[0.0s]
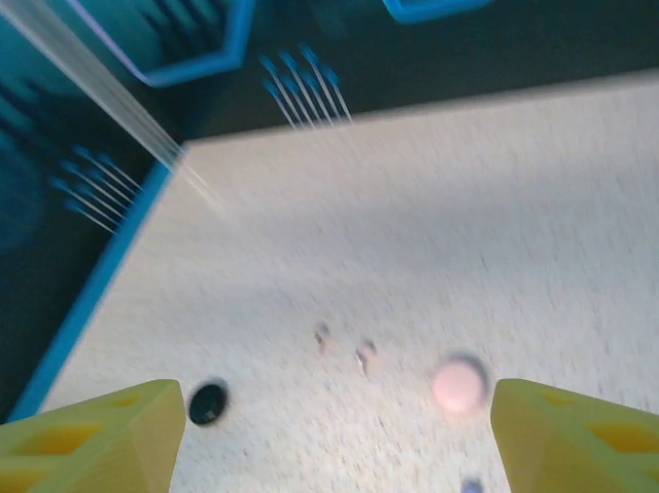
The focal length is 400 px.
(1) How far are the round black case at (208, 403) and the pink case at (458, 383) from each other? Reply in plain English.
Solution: The direct distance between the round black case at (208, 403) and the pink case at (458, 383) works out to 28.2 centimeters.
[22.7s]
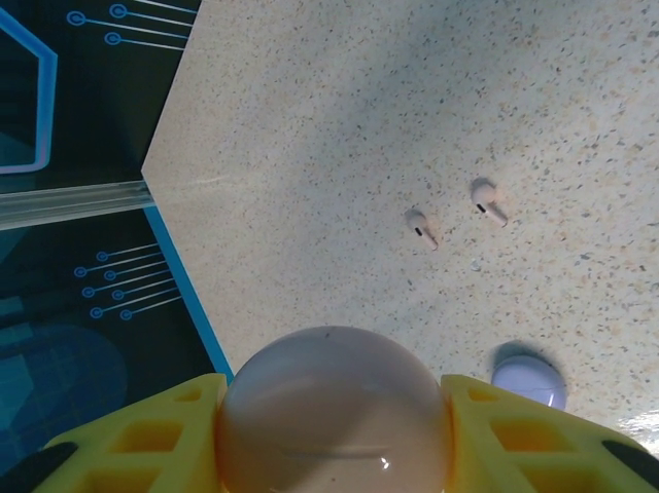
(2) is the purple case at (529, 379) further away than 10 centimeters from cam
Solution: Yes.
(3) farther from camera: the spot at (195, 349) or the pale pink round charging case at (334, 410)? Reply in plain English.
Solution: Between the spot at (195, 349) and the pale pink round charging case at (334, 410), the one lying at greater depth is the spot at (195, 349).
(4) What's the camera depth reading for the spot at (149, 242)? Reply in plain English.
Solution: The spot at (149, 242) sits 73.9 centimeters from the camera.
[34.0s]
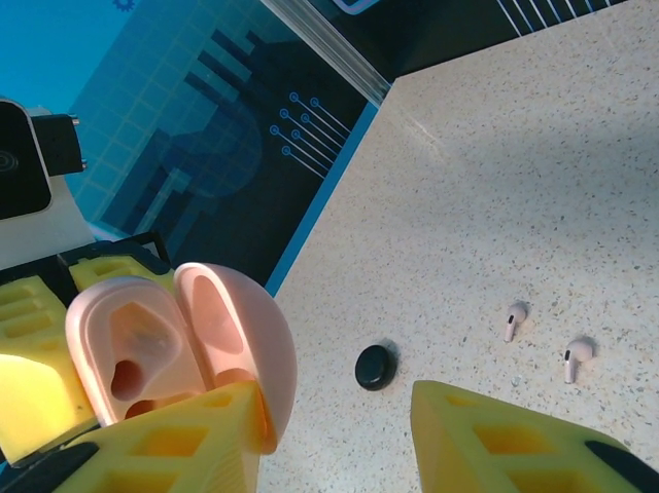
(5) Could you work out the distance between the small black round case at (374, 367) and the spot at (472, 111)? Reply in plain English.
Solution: Taking depth into account, the small black round case at (374, 367) and the spot at (472, 111) are 36.1 centimeters apart.
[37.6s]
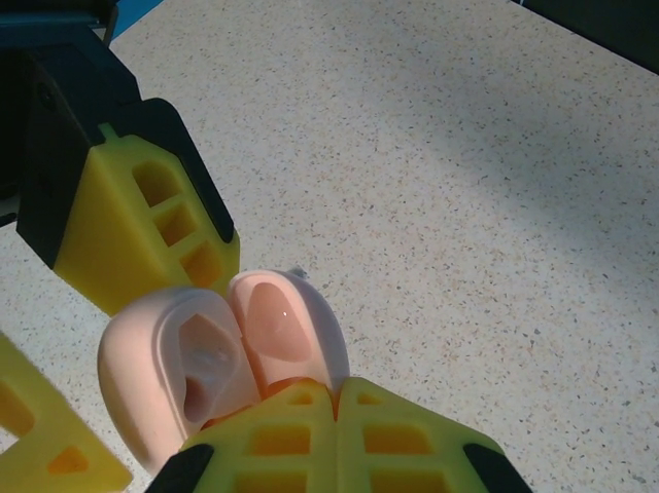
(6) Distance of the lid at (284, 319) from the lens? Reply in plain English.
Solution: The depth at the lid at (284, 319) is 8.5 centimeters.
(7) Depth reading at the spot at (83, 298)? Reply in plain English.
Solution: The spot at (83, 298) appears at a camera distance of 39.9 centimeters.
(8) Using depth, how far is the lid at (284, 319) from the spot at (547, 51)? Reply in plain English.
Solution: Straight-line distance, the lid at (284, 319) to the spot at (547, 51): 43.2 centimeters.
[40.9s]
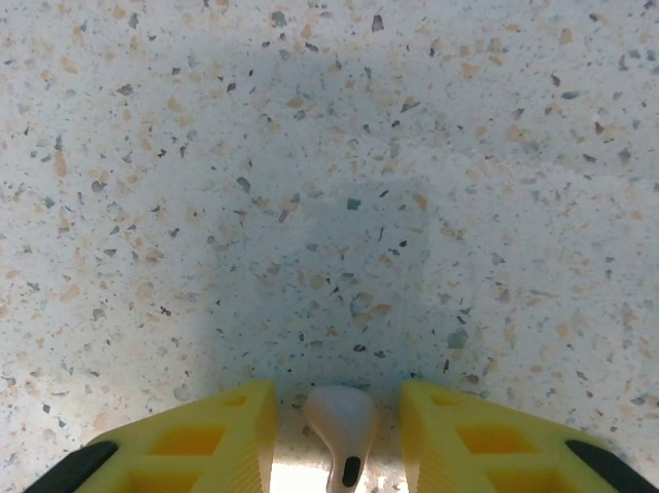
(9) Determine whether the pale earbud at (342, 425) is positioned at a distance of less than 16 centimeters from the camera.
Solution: Yes.
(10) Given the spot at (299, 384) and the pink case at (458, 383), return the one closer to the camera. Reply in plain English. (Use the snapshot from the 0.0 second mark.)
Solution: Between the spot at (299, 384) and the pink case at (458, 383), the one that comes first in depth is the pink case at (458, 383).
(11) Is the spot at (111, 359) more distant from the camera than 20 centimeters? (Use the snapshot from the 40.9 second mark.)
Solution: No.
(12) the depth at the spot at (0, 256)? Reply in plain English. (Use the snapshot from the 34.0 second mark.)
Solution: The distance from the camera to the spot at (0, 256) is 14.8 centimeters.
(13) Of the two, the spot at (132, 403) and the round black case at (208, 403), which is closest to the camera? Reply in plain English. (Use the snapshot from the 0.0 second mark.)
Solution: Comparing the spot at (132, 403) with the round black case at (208, 403), the nearer to the camera is the spot at (132, 403).
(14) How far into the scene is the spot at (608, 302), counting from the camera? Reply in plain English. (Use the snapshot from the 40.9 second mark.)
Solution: The spot at (608, 302) appears at a camera distance of 8.9 centimeters.
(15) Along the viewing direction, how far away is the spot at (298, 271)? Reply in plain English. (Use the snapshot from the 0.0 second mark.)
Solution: Looking through the camera, the spot at (298, 271) is about 54.2 centimeters away.
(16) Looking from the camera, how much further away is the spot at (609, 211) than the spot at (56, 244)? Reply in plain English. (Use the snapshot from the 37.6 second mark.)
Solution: Subtracting the depth of the spot at (56, 244) from that of the spot at (609, 211) gives 22.0 centimeters.
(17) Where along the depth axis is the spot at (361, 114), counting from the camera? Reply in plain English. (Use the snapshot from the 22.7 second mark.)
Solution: The depth of the spot at (361, 114) is 34.5 centimeters.
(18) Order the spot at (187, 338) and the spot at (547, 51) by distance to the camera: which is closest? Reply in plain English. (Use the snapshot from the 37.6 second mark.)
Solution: Weighing the spot at (187, 338) against the spot at (547, 51) for camera distance, the nearer is the spot at (187, 338).
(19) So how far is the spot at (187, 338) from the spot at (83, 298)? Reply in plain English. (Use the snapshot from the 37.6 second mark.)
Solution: Measured point to point, the spot at (187, 338) and the spot at (83, 298) are 38.6 centimeters apart.
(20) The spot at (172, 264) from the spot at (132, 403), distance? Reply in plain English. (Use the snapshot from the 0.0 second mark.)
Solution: Going straight from the spot at (172, 264) to the spot at (132, 403) covers 62.0 centimeters.
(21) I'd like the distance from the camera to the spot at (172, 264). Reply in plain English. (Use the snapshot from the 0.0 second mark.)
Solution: The z-distance from the camera to the spot at (172, 264) is 65.7 centimeters.
